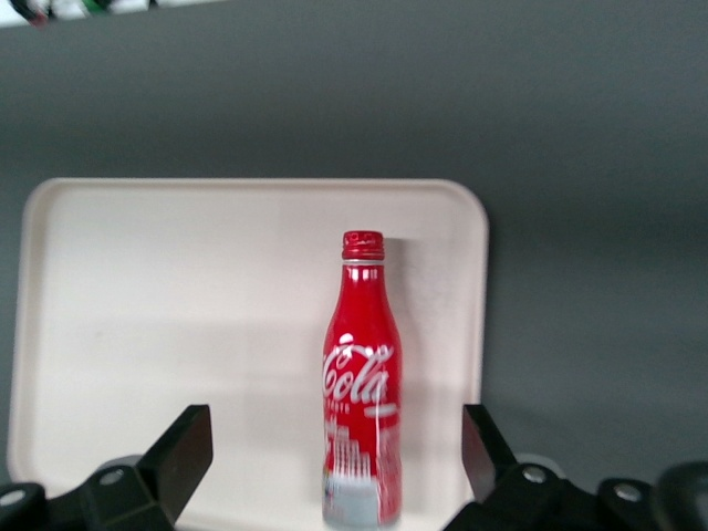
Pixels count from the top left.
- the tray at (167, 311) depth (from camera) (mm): 355
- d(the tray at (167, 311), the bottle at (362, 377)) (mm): 184
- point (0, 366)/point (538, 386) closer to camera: point (538, 386)
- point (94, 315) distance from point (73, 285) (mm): 34
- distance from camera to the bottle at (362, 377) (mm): 275
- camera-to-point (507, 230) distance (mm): 306
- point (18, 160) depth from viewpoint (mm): 389
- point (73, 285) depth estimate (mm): 372
